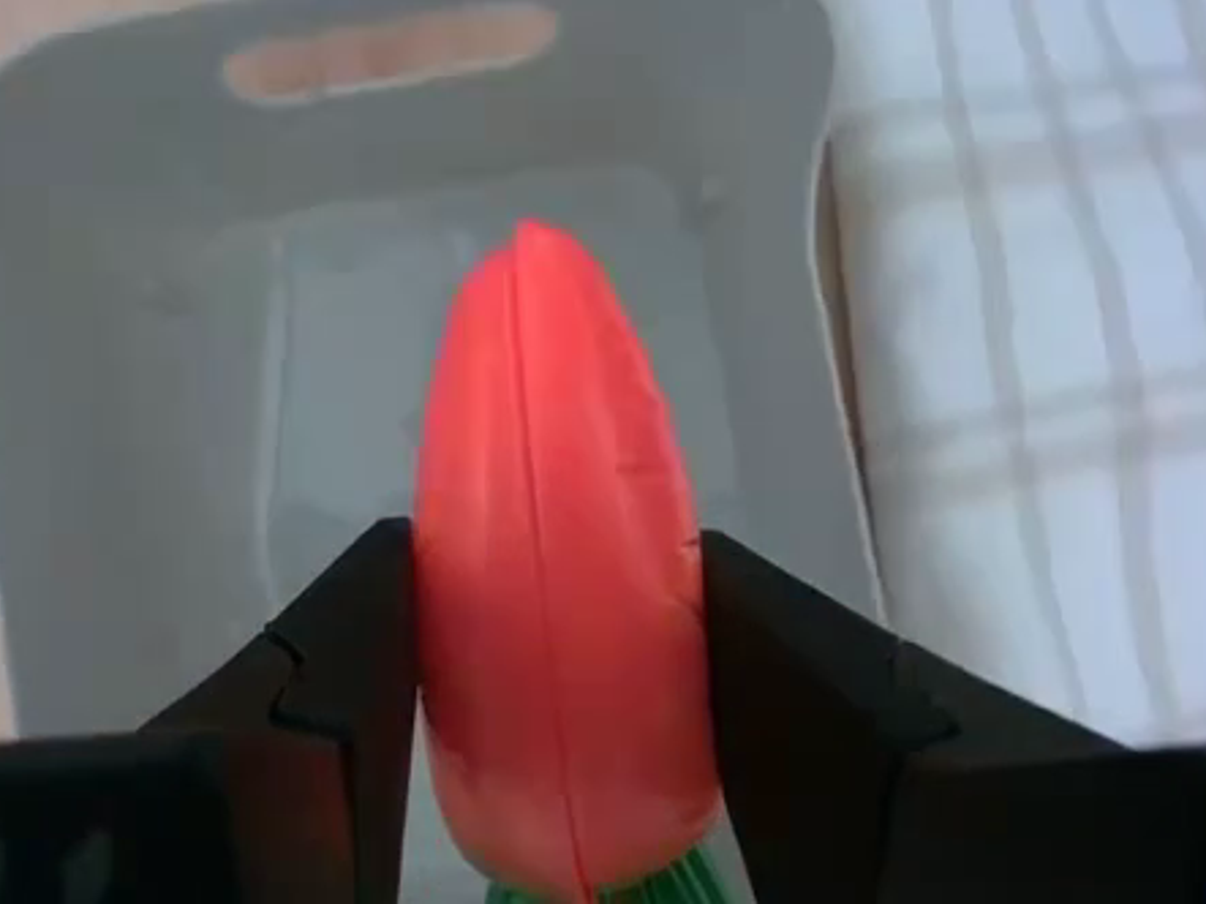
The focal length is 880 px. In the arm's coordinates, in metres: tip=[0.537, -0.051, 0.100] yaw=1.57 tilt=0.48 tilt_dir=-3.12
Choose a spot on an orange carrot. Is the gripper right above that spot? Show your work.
Orange carrot: at (551, 513)
Where the gripper would land: (573, 577)
Error right in the picture ~ -0.003 m
Error up in the picture ~ 0.007 m
Picture right, in the arm's axes = (cos(yaw), sin(yaw)) = (cos(1.57), sin(1.57)) = (0.001, 1.000)
Picture up, in the arm's axes = (-sin(yaw), cos(yaw)) = (-1.000, 0.001)
Move = error right * picture right + error up * picture up = -0.003 * (0.001, 1.000) + 0.007 * (-1.000, 0.001) = (-0.007, -0.003) m
New position = tip + move = (0.537, -0.051) + (-0.007, -0.003) = (0.530, -0.054) m
Distance to move = sqrt((-0.007)**2 + (-0.003)**2) = 0.008 m
Lined up (within 0.02 m)? 0.008 < 0.02, so yes
